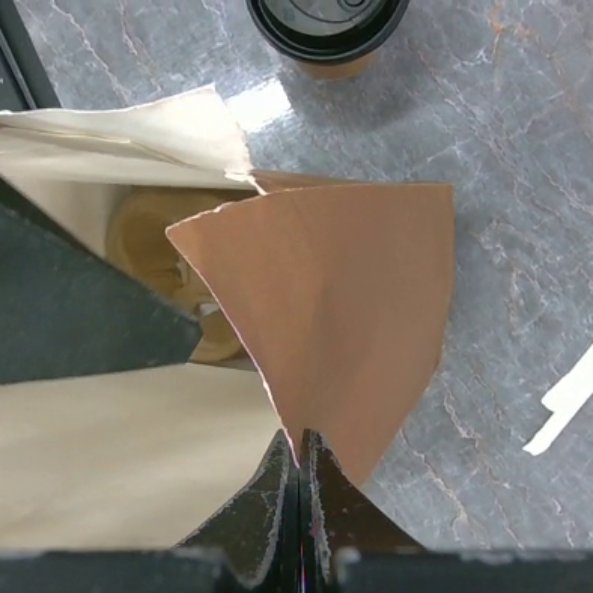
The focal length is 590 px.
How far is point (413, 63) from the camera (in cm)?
39.7
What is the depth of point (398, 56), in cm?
39.6
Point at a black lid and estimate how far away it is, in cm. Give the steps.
Location: (313, 30)
Endpoints: (262, 32), (392, 32)
Span in pixels = 392 − 262 = 130 px
True span ≈ 6.9 cm
Depth = focal length × true span ÷ span in pixels = 590 × 6.9 ÷ 130 = 31.3 cm
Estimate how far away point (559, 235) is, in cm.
41.2
